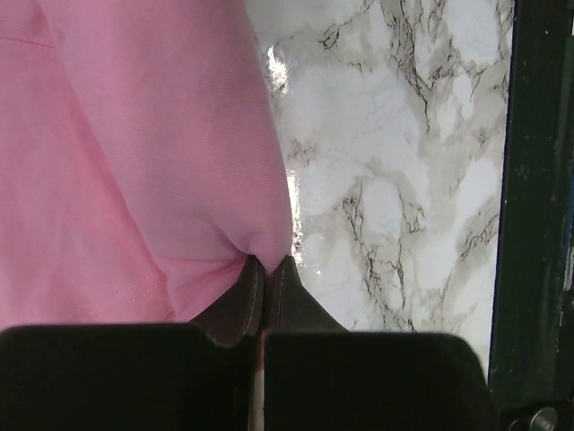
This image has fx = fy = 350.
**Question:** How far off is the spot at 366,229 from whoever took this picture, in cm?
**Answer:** Looks like 21 centimetres.

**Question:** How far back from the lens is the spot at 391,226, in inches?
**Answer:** Approximately 9 inches.

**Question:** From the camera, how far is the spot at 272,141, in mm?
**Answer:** Looks like 133 millimetres.

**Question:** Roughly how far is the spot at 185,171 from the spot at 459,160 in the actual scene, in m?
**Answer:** It comes to 0.18 metres.

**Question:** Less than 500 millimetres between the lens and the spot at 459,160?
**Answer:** Yes

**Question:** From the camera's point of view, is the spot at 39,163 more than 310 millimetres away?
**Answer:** No

